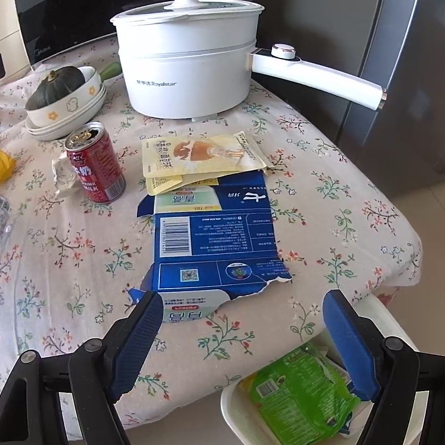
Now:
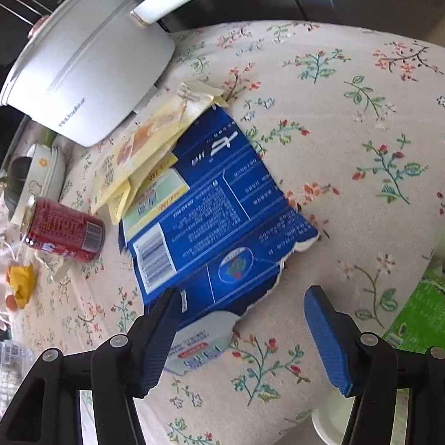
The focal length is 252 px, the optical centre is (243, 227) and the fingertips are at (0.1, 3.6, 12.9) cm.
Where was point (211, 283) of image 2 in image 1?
[220, 273]
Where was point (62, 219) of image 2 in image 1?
[110, 159]
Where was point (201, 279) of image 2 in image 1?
[211, 267]
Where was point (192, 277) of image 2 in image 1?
[203, 264]
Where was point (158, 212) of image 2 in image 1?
[192, 210]
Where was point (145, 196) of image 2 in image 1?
[183, 192]
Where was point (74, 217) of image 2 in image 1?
[116, 164]
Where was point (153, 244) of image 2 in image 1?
[178, 227]
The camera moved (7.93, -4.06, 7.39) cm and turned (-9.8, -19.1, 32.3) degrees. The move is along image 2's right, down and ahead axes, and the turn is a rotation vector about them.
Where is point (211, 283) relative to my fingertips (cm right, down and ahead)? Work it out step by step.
Match in image 1: (220, 273)
Lens distortion: small
Corrected for the turn = (220, 273) rotated by (9.8, 19.1, -32.3) degrees = (318, 214)
Disparity in x = 318 - 211 = 107 px
Pixels from centre = 318 - 243 = 75 px
Depth = (focal length · move right - pixels from centre · move ahead) / disparity = (252 · 7.93 - 75 · 7.39) / 107 = (1998.36 - 554.25) / 107 = 1444.11 / 107 = 13.5 cm
Right of the camera = (x - centre x) · depth / focal length = (211 - 243) · 13.5 / 252 = -1.7 cm
Down from the camera = (y - centre y) · depth / focal length = (283 - 227) · 13.5 / 252 = 3.0 cm
From the fingertips = (right, down, depth) - fingertips = (-1.7, 3.0, 13.5) - (0.1, 3.6, 12.9) = (-1.8, -0.6, 0.6) cm
If I closed now, would that point be between the fingertips? maybe
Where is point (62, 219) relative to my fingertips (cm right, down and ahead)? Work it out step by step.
Match in image 1: (110, 159)
Lens distortion: too large to triangulate
Estimated depth ≈ 19.1 cm
Right of the camera ≈ -17.0 cm
Down from the camera ≈ -0.8 cm
From the fingertips = (right, down, depth) - fingertips = (-17.0, -0.8, 19.1) - (0.1, 3.6, 12.9) = (-17.1, -4.4, 6.2) cm
If I closed now, would that point be between the fingertips? no
